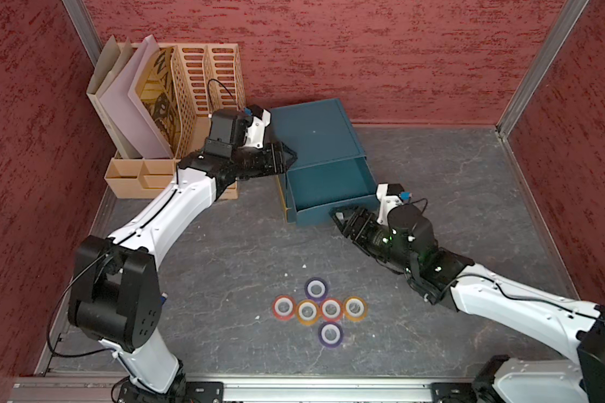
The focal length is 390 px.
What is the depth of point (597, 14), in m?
0.895
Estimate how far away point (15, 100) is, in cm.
76.7
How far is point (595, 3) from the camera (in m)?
0.899
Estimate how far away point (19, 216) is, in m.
0.774
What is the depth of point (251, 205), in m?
1.048
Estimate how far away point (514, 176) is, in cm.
114.3
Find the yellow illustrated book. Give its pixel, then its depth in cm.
(157, 91), 100.6 cm
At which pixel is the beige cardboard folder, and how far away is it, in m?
(113, 56), 0.978 m
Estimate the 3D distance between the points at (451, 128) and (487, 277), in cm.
74.5
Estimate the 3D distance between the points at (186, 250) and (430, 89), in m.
0.825
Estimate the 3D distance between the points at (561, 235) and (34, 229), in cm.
125.8
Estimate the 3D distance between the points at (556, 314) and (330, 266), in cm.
52.3
